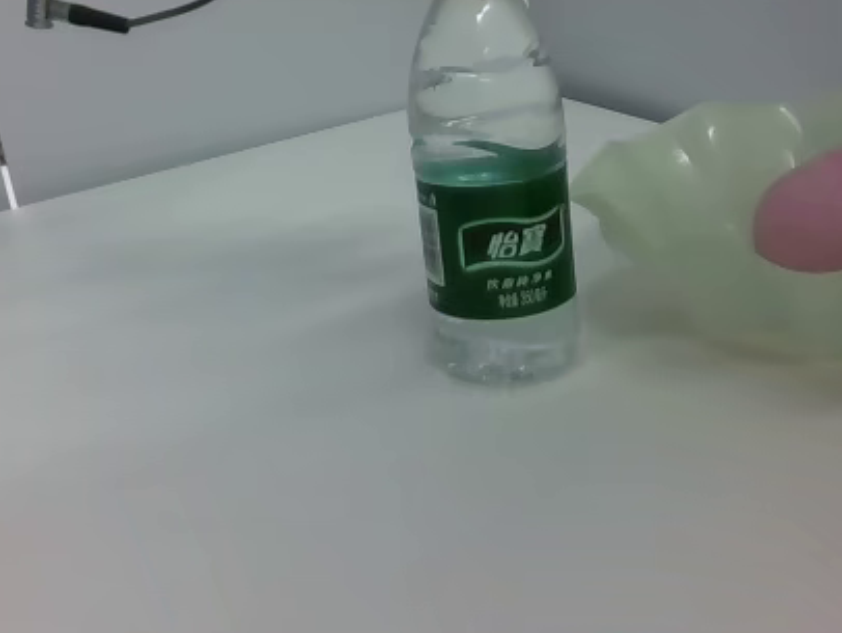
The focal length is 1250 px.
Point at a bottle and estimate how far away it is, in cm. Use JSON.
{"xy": [484, 96], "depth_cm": 45.6}
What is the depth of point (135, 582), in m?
0.400
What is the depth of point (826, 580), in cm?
35.4
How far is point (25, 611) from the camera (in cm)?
39.3
